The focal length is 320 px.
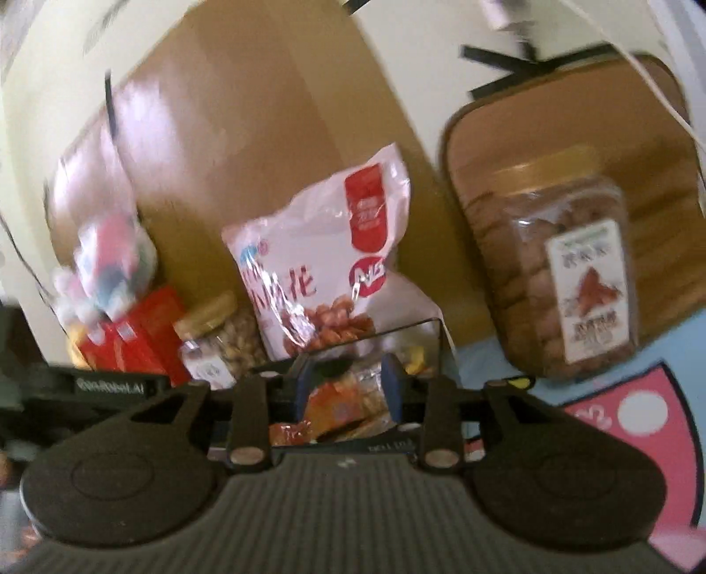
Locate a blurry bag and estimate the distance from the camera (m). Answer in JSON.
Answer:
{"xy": [102, 247], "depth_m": 0.367}

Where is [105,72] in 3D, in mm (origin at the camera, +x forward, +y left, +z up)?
(362, 409, 361)

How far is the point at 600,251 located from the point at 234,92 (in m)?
0.406

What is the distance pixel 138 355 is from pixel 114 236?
17.2 centimetres

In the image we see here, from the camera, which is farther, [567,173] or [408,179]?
[408,179]

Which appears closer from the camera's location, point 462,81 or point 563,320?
point 563,320

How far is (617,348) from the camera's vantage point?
176 millimetres

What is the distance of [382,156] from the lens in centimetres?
33.0

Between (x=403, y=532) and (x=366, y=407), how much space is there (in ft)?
0.469

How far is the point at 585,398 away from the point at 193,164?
1.625 ft

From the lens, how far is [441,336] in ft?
0.765

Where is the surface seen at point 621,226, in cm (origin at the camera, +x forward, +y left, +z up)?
(15.6, -18.2, 3.7)

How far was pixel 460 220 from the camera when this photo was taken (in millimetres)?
338

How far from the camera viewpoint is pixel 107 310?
1.227ft

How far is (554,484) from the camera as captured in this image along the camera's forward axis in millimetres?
42

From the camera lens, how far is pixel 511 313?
0.327 m

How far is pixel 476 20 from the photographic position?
0.816ft

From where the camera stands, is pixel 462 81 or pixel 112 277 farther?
pixel 112 277
